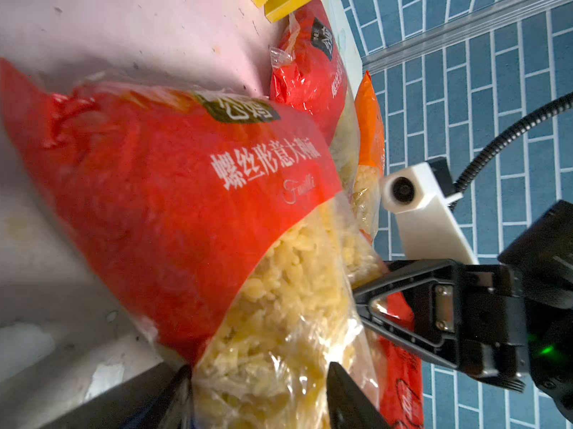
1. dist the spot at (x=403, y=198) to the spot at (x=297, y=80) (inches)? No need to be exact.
5 inches.
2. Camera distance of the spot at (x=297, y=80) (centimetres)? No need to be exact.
21 centimetres.
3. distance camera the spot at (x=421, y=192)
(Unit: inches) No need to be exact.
7 inches.
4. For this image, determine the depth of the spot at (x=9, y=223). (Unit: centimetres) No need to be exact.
7 centimetres.
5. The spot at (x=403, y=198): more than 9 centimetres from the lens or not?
Yes.
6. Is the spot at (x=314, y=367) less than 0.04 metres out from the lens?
No.
